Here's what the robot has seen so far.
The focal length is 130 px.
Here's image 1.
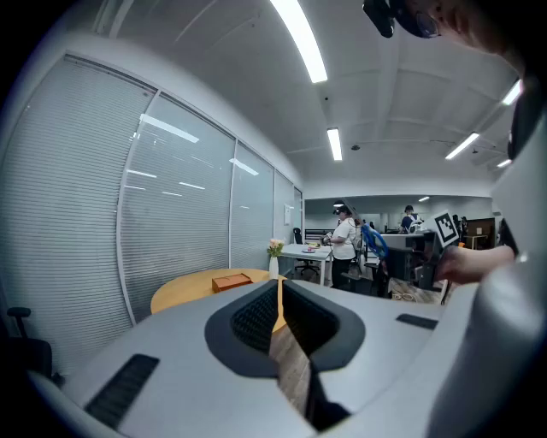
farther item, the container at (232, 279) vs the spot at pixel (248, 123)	the spot at pixel (248, 123)
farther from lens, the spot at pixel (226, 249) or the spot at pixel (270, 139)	the spot at pixel (270, 139)
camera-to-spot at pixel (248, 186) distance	185 cm
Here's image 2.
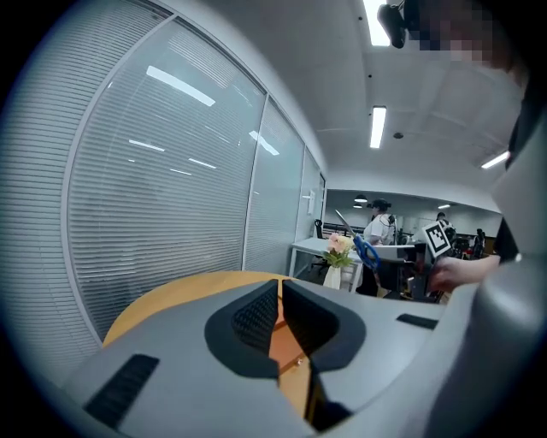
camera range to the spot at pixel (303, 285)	10 cm
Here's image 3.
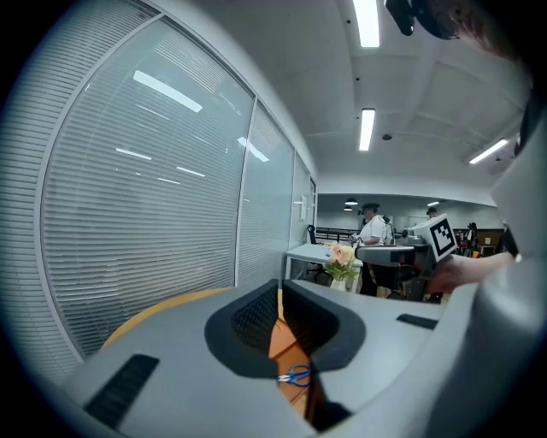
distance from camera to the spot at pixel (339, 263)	44 cm
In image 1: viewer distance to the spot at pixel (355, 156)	363 cm
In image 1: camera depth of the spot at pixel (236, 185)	164 cm
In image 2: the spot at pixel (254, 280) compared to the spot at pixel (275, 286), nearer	the spot at pixel (275, 286)
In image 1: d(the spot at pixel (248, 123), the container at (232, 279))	219 cm
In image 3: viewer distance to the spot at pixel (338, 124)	249 cm
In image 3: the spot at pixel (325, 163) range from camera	382 cm
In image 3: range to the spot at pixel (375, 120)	197 cm
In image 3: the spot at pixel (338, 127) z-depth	261 cm
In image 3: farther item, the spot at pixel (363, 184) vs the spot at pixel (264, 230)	the spot at pixel (363, 184)
